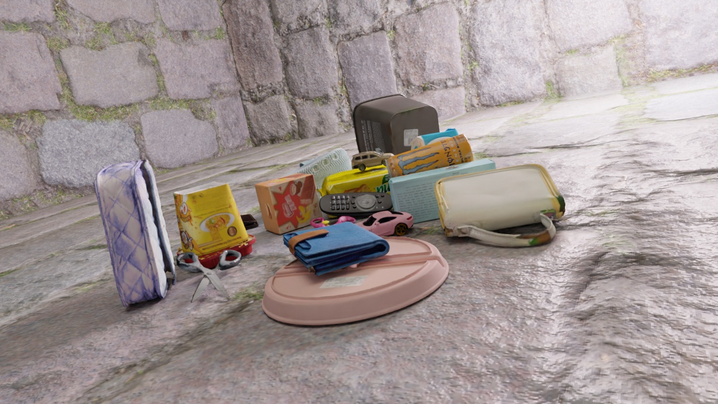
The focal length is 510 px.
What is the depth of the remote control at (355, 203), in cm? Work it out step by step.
Edges: (319, 205), (392, 203)
Actual span across the view ≈ 13.5 cm
Apparent span = √((392 - 319)² + (205 - 203)²) = 73 px
Distance from the camera = focal length × actual span / apparent span = 510 × 13.5 / 73 = 94.3 cm
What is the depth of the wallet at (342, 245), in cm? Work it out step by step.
Edges: (295, 257), (385, 239)
Actual span across the view ≈ 11.6 cm
Apparent span = √((385 - 295)² + (257 - 239)²) = 92 px
Distance from the camera = focal length × actual span / apparent span = 510 × 11.6 / 92 = 64.3 cm
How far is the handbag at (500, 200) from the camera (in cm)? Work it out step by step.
Edges: (439, 220), (564, 199)
Actual span across the view ≈ 17.4 cm
Apparent span = √((564 - 439)² + (220 - 199)²) = 127 px
Distance from the camera = focal length × actual span / apparent span = 510 × 17.4 / 127 = 69.9 cm
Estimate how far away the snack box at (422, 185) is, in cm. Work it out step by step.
Edges: (390, 190), (495, 168)
Actual span across the view ≈ 17.8 cm
Apparent span = √((495 - 390)² + (190 - 168)²) = 107 px
Distance from the camera = focal length × actual span / apparent span = 510 × 17.8 / 107 = 84.8 cm
